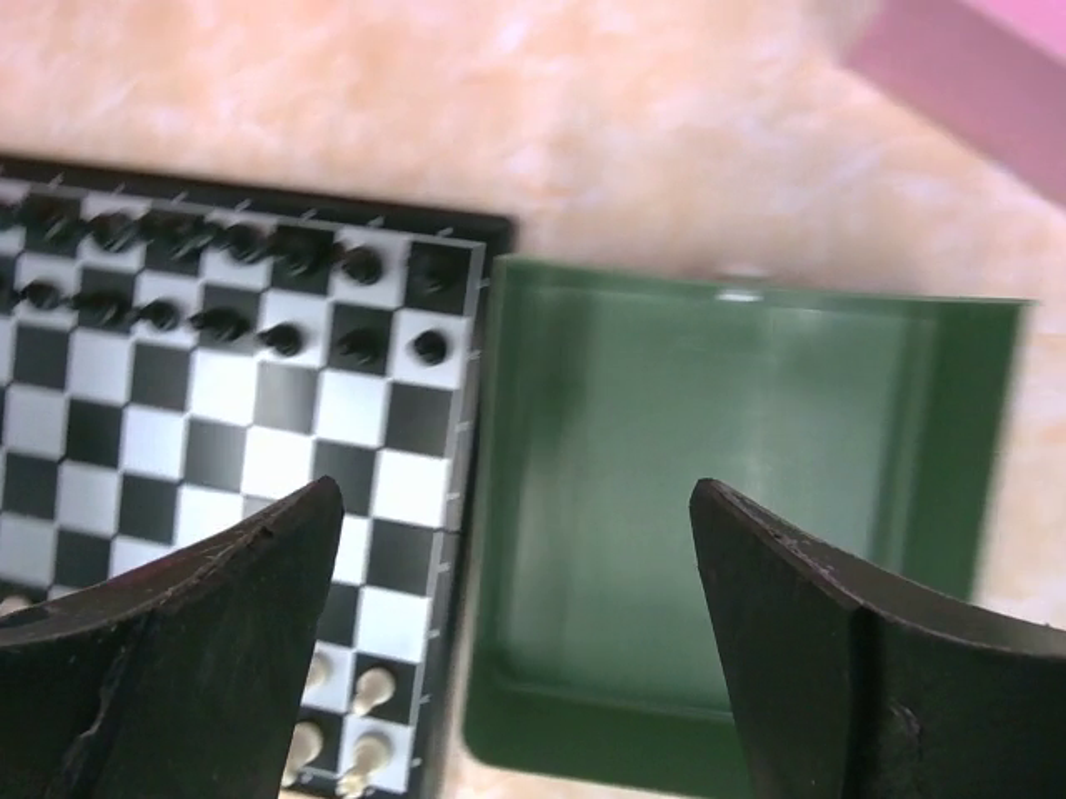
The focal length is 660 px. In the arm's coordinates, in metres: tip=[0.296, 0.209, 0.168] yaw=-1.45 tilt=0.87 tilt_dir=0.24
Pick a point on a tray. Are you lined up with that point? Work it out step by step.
Tray: pixel (845, 408)
Where the gripper would land if lowered straight down: (565, 446)
Offset right in the picture ~ 0.122 m
Offset up in the picture ~ 0.019 m
Picture right, in the arm's axes = (cos(yaw), sin(yaw)) = (cos(-1.45), sin(-1.45)) = (0.121, -0.993)
Picture up, in the arm's axes = (-sin(yaw), cos(yaw)) = (0.993, 0.121)
Move = offset right * picture right + offset up * picture up = 0.122 * (0.121, -0.993) + 0.019 * (0.993, 0.121) = (0.034, -0.119) m
Goal = tip + move = (0.296, 0.209) + (0.034, -0.119) = (0.330, 0.090) m
Length of the move = sqrt(0.034**2 + (-0.119)**2) = 0.124 m
Lined up (within 0.02 m)? 0.124 >= 0.02, so no
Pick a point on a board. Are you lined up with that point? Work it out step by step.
Board: pixel (217, 345)
Where the gripper would land if lowered straight down: (565, 446)
Offset right in the picture ~ -0.161 m
Offset up in the picture ~ 0.046 m
Picture right, in the arm's axes = (cos(yaw), sin(yaw)) = (cos(-1.45), sin(-1.45)) = (0.121, -0.993)
Picture up, in the arm's axes = (-sin(yaw), cos(yaw)) = (0.993, 0.121)
Move = offset right * picture right + offset up * picture up = -0.161 * (0.121, -0.993) + 0.046 * (0.993, 0.121) = (0.026, 0.165) m
Goal = tip + move = (0.296, 0.209) + (0.026, 0.165) = (0.322, 0.374) m
Length of the move = sqrt(0.026**2 + 0.165**2) = 0.167 m
Lined up (within 0.02 m)? 0.167 >= 0.02, so no
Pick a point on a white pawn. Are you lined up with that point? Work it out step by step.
White pawn: pixel (375, 686)
Where the gripper would land if lowered straight down: (565, 446)
Offset right in the picture ~ -0.086 m
Offset up in the picture ~ -0.111 m
Picture right, in the arm's axes = (cos(yaw), sin(yaw)) = (cos(-1.45), sin(-1.45)) = (0.121, -0.993)
Picture up, in the arm's axes = (-sin(yaw), cos(yaw)) = (0.993, 0.121)
Move = offset right * picture right + offset up * picture up = -0.086 * (0.121, -0.993) + (-0.111) * (0.993, 0.121) = (-0.121, 0.072) m
Goal = tip + move = (0.296, 0.209) + (-0.121, 0.072) = (0.175, 0.281) m
Length of the move = sqrt((-0.121)**2 + 0.072**2) = 0.141 m
Lined up (within 0.02 m)? 0.141 >= 0.02, so no
